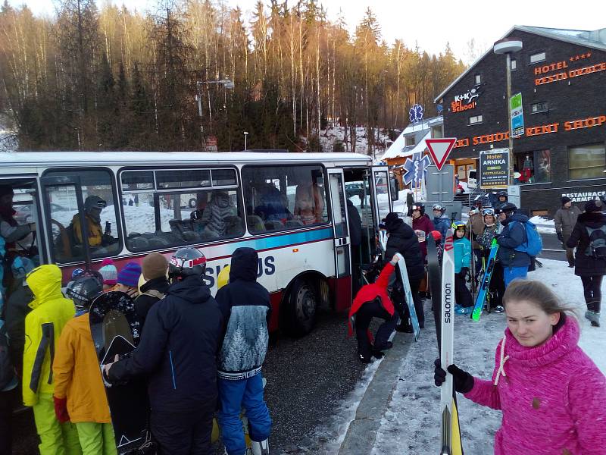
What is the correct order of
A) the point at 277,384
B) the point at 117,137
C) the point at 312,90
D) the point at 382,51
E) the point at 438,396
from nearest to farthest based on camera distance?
the point at 438,396, the point at 277,384, the point at 117,137, the point at 312,90, the point at 382,51

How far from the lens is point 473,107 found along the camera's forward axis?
3247 cm

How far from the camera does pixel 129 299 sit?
3232 millimetres

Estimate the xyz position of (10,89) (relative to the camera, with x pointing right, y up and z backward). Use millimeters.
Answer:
(-23979, 11352, -36438)

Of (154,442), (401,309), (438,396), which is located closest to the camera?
(154,442)

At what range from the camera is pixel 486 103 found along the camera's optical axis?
3166 cm

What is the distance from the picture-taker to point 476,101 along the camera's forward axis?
32219mm

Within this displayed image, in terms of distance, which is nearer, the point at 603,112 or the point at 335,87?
the point at 603,112

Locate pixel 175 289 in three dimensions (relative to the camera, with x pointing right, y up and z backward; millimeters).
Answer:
(-825, -399, -2867)

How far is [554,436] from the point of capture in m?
1.98

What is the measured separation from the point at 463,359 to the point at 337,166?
368 cm

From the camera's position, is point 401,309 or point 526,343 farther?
point 401,309

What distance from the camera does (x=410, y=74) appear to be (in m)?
66.2

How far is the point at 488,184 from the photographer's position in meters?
22.4

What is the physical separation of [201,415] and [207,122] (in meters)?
28.7

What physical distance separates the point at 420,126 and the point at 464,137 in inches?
350

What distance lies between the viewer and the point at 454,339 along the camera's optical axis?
237 inches

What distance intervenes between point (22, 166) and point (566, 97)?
1174 inches

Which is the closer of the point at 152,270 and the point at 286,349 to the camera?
the point at 152,270

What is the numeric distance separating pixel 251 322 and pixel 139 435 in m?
1.11

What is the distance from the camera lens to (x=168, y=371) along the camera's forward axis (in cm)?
282

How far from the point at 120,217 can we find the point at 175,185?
2.65 ft

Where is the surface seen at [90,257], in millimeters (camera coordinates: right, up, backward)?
(-2304, -325, -4812)
